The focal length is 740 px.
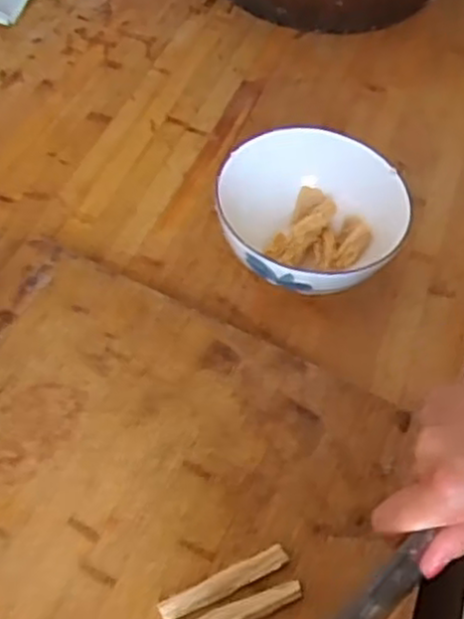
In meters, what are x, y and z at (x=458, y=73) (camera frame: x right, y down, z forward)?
(0.234, -0.244, 0.737)

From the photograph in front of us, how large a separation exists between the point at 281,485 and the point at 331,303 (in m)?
0.160

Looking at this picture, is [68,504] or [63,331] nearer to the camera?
[68,504]

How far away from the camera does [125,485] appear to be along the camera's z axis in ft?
1.503

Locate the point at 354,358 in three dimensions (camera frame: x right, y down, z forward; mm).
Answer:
(89, 35, 542)

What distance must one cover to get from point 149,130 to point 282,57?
172 millimetres

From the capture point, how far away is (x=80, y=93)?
673 mm

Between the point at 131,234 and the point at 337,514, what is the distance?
0.876 feet

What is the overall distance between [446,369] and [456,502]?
8.45 inches

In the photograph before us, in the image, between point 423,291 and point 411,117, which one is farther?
point 411,117

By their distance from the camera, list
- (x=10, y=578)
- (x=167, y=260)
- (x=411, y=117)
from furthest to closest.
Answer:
(x=411, y=117), (x=167, y=260), (x=10, y=578)

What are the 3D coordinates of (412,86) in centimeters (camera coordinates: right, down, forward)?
(18.1, -22.3, 71.6)

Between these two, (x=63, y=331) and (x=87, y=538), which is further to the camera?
(x=63, y=331)

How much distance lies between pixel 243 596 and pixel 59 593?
10.2 centimetres

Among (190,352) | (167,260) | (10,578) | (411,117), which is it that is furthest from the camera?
(411,117)

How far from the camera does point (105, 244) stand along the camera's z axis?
1.900 ft

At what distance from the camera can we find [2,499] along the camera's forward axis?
0.451 metres

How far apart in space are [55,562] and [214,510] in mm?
94

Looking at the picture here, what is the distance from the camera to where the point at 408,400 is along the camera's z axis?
1.717ft

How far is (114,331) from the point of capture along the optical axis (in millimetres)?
513

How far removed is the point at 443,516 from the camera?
33.8 cm

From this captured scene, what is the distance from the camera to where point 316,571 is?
43.7 centimetres

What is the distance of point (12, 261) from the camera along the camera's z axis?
542mm
